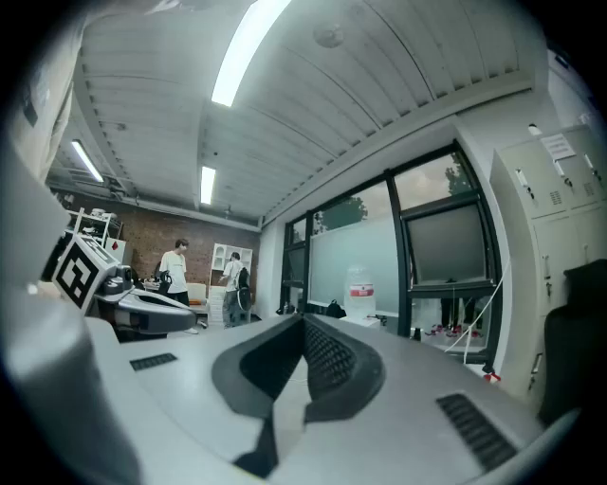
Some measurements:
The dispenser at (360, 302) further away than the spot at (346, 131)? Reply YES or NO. NO
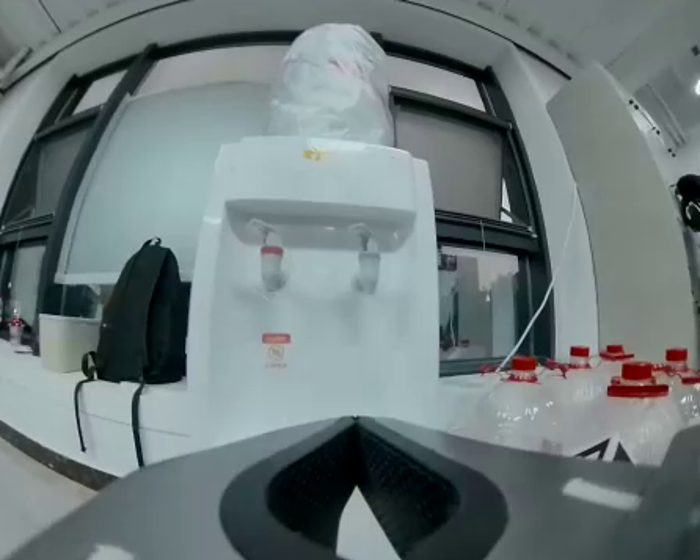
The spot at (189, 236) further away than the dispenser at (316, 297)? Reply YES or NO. YES
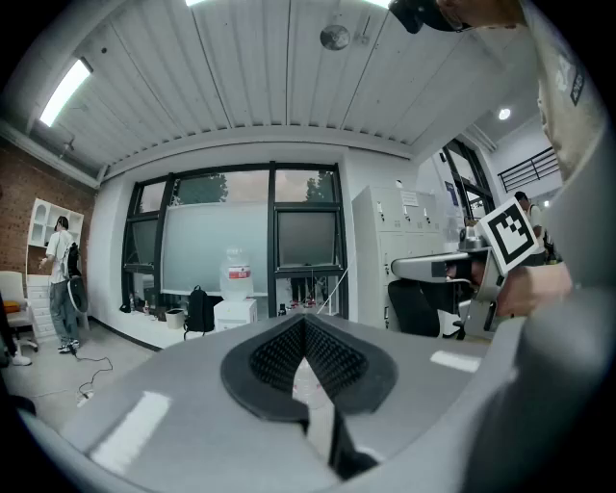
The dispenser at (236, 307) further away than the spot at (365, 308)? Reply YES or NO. NO
